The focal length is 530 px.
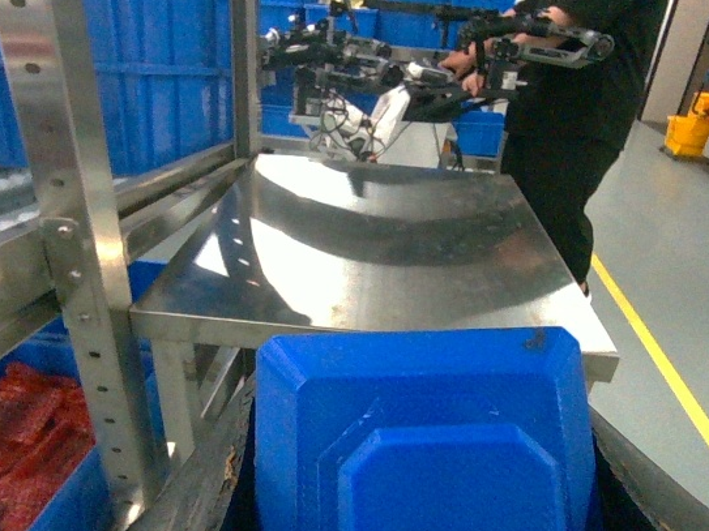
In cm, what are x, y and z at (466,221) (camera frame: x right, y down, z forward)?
(18.8, -7.5, 88.3)

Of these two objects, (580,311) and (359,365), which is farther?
(580,311)

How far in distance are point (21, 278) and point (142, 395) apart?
0.751 feet

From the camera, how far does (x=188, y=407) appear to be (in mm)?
674

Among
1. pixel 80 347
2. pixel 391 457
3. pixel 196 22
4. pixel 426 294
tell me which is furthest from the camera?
pixel 196 22

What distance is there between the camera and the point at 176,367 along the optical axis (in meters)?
0.630

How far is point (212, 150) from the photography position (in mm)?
1030

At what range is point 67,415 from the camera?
96.5 centimetres

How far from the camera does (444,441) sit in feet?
0.207

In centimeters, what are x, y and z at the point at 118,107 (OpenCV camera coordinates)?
(-35.6, -23.9, 79.5)

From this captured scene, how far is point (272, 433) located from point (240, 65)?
1.084m

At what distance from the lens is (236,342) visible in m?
0.589

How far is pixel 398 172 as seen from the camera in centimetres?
107.1

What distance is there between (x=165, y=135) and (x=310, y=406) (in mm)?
921

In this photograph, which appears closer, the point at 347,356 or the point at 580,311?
the point at 347,356

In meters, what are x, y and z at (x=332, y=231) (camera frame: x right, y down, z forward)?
(-0.035, -0.053, 0.816)

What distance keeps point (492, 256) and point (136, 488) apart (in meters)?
0.580

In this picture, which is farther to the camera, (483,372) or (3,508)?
(3,508)

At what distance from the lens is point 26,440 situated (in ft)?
2.956

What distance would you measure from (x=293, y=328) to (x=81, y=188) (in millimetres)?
248

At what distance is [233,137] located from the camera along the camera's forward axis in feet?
3.703

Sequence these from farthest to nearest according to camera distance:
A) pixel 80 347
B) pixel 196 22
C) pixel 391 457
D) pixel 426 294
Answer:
pixel 196 22 → pixel 426 294 → pixel 80 347 → pixel 391 457

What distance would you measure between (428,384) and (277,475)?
0.90 inches
